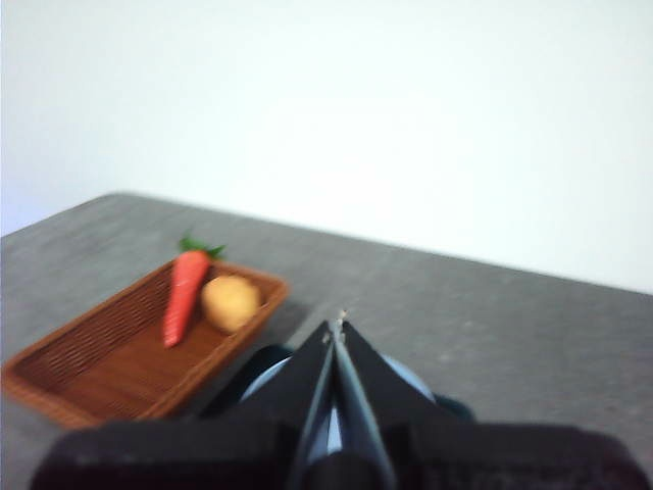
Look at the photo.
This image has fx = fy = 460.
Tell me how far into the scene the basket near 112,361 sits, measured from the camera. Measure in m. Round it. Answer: It's roughly 0.55 meters from the lens.
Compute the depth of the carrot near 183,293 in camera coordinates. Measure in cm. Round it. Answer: Somewhere near 60 centimeters.
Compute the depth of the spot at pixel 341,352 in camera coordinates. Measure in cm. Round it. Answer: Roughly 11 centimeters.
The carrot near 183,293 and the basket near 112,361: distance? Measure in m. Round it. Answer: Looks like 0.11 meters.
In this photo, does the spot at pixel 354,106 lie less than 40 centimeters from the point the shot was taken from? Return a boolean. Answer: False
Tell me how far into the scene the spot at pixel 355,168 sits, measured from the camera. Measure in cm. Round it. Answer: About 82 centimeters from the camera.
